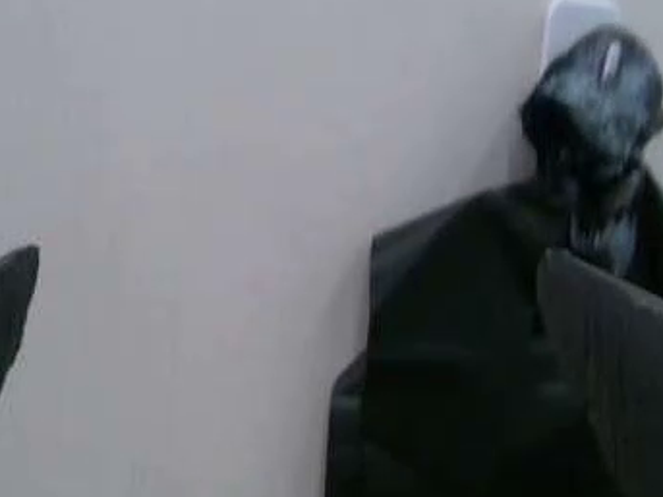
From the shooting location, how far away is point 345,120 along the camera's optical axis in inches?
16.26

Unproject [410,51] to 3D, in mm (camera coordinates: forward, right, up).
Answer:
(419, 50, 95)

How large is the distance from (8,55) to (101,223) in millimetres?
95

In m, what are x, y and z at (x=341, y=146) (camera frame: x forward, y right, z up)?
(0.414, 0.005, 0.049)

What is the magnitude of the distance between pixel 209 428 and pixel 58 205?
0.147 metres

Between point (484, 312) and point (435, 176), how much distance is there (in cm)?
7.4

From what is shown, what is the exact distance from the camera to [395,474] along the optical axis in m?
0.409

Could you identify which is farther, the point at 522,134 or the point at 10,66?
the point at 522,134

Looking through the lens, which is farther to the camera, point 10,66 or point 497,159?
point 497,159

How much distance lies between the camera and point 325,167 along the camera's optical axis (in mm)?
413

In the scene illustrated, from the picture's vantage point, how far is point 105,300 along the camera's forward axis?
0.388 m

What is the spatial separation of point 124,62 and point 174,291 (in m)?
0.113

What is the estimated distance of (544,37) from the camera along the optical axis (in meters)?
0.437

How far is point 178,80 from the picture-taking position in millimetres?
387

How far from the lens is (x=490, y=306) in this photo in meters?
0.409

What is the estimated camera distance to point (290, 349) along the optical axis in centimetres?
41.9

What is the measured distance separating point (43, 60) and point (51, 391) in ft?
0.518

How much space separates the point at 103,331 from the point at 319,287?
144mm

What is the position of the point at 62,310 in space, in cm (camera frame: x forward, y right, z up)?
(38.2, -17.2, -3.0)

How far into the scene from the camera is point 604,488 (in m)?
0.432
